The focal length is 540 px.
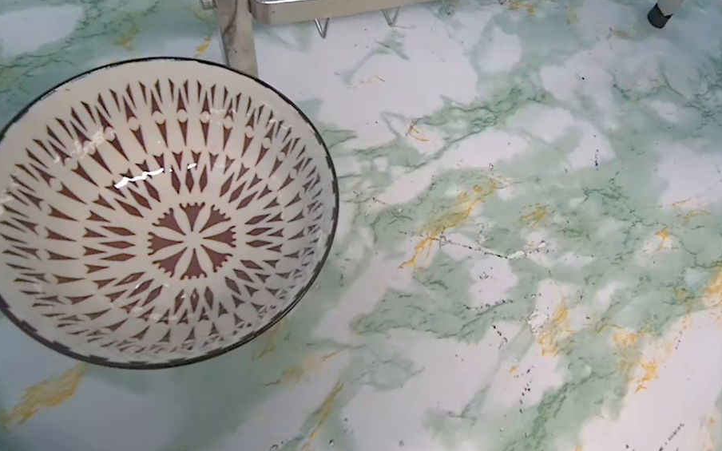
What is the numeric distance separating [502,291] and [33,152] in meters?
0.206

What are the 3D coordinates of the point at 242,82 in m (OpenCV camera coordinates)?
(-0.046, -0.057, 0.247)

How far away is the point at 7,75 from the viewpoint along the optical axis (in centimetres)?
29.8

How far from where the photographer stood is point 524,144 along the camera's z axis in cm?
32.2

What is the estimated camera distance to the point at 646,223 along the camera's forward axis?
1.023 ft

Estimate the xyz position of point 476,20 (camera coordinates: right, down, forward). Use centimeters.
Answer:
(7.9, -13.0, 35.3)

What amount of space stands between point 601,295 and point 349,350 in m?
0.146

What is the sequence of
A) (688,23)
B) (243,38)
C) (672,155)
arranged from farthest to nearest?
1. (688,23)
2. (672,155)
3. (243,38)

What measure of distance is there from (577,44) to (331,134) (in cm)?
19.2

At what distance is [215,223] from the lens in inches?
10.54

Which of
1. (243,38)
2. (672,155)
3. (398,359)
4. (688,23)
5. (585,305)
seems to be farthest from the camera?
(688,23)

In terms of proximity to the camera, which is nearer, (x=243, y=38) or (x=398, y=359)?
(x=243, y=38)

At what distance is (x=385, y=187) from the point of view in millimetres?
299

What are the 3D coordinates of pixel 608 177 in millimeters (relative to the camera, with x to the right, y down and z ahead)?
(161, -30, 321)

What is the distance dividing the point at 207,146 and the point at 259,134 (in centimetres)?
2.5

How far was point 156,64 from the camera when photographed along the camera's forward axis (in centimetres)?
24.1

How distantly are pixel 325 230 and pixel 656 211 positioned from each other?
22.3 centimetres

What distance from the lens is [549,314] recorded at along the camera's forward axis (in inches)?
11.10

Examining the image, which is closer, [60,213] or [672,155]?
[60,213]

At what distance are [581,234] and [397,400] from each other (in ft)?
0.467

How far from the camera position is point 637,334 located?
0.283 metres

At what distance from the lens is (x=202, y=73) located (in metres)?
0.247

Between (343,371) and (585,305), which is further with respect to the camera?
(585,305)
